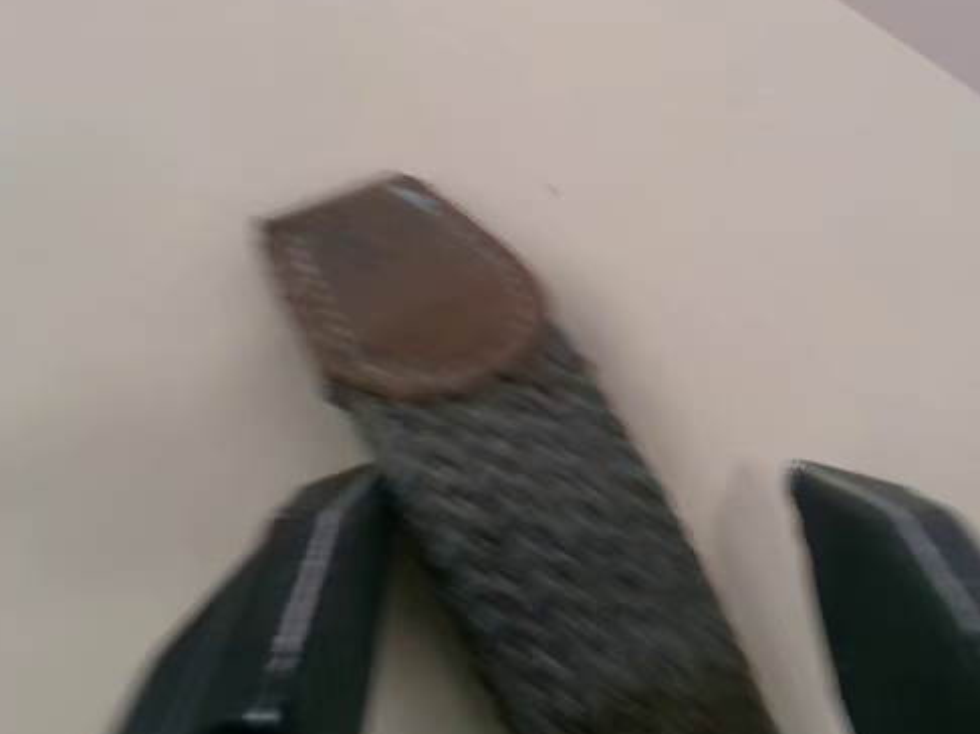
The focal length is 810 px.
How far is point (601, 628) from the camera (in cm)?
8.8
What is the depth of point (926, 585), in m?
0.070
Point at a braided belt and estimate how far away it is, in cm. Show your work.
Pixel: (571, 626)
Endpoints: (457, 619), (672, 512)
Apparent size = √((672 - 457)² + (619 - 512)²) = 240 px
Real size ≈ 2.8 cm
Distance from the camera = focal length × real size / apparent size = 810 × 2.8 / 240 = 9.4 cm
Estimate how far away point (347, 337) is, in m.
0.097
